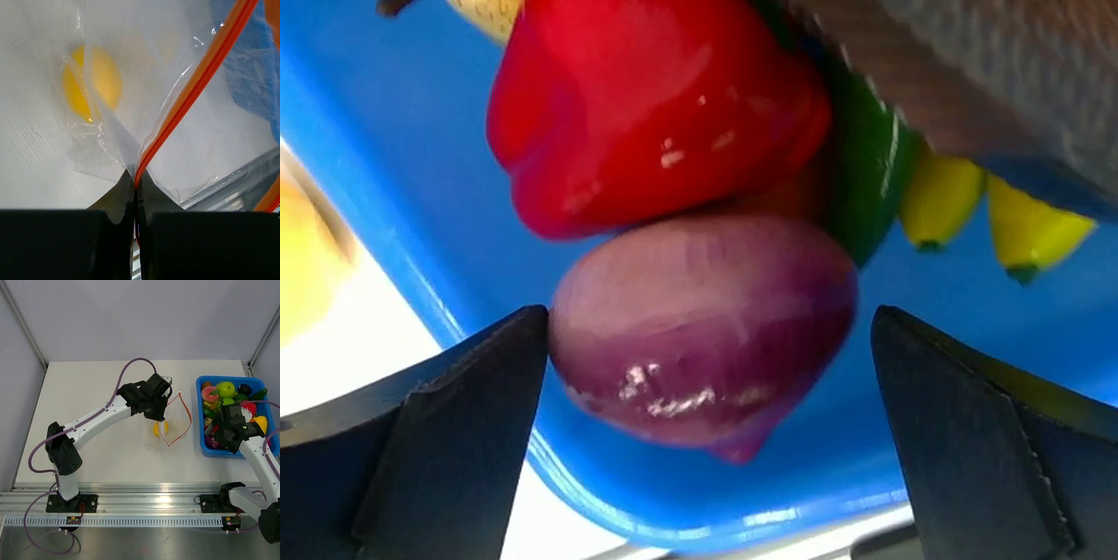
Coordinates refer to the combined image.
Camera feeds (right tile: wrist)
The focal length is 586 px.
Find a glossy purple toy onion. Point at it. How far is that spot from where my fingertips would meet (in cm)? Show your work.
Where the fingertips would meet: at (708, 322), depth ≈ 14.9 cm
Glossy purple toy onion: at (680, 368), depth ≈ 12.1 cm
Forward = object depth − fingertip depth = 12.1 − 14.9 = -2.8 cm
Right of the fingertips ≈ -0.5 cm
Down from the fingertips ≈ 0.6 cm
Distance = √(forward² + right² + down²) = √((-2.8)² + (-0.5)² + 0.6²) = 2.9 cm
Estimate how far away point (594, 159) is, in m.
0.130
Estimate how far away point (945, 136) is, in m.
0.071
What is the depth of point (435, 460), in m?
0.090
